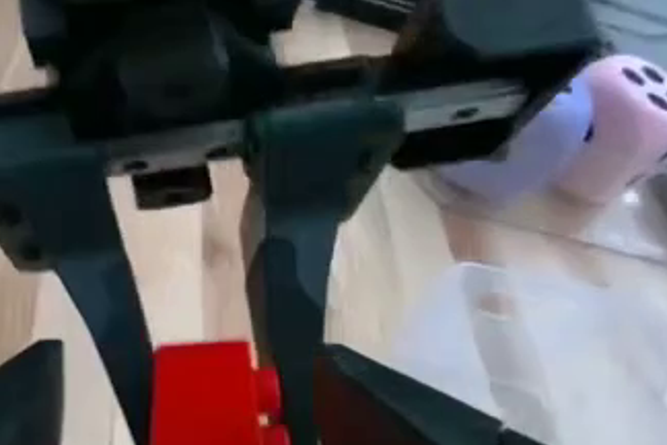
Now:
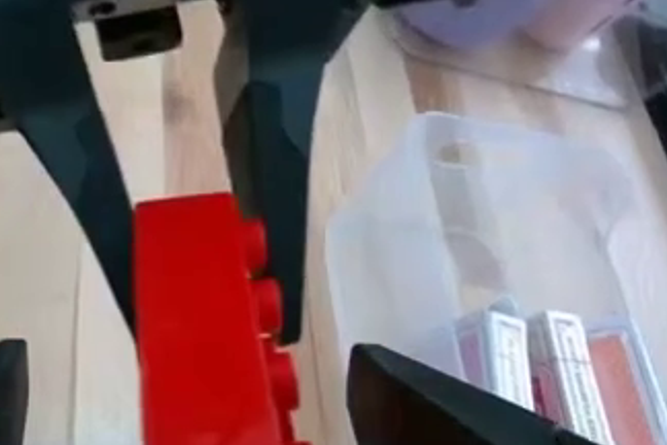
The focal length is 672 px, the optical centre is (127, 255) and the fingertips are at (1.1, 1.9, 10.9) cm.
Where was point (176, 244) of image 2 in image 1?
[191, 388]
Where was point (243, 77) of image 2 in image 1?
[261, 232]
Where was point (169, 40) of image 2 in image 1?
[199, 193]
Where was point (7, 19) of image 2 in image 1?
[47, 174]
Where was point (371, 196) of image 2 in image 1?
[411, 342]
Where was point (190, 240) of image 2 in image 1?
[205, 384]
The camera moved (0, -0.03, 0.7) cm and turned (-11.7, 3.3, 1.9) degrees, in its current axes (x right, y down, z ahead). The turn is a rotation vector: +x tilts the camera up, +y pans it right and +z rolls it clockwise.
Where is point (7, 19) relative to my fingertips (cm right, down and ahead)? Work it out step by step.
Same point in image 1: (47, 174)
Lens distortion: too large to triangulate
Depth ≈ 12.3 cm
Right of the camera = (x - centre x) × depth / focal length = (7 - 127) × 12.3 / 672 = -2.2 cm
Down from the camera = (y - centre y) × depth / focal length = (19 - 255) × 12.3 / 672 = -4.3 cm
Offset = (right, down, depth) - fingertips = (-2.2, -4.3, 12.3) - (1.1, 1.9, 10.9) = (-3.3, -6.2, 1.4) cm
Is that point where the fingertips would close? no
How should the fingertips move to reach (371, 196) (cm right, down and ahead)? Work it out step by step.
Same point in image 1: (411, 342)
Lens distortion: small
Without the rotation = (411, 342) rotated by (11.7, -3.3, -1.9) degrees = (366, 195)
Shift in x = 366 - 371 = -5 px, too small to triangulate
Depth ≈ 33.3 cm
Right of the camera = (x - centre x) × depth / focal length = (371 - 127) × 33.3 / 672 = 12.1 cm
Down from the camera = (y - centre y) × depth / focal length = (196 - 255) × 33.3 / 672 = -2.9 cm
Offset = (right, down, depth) - fingertips = (12.1, -2.9, 33.3) - (1.1, 1.9, 10.9) = (11.0, -4.8, 22.4) cm
Is that point where the fingertips would close? no
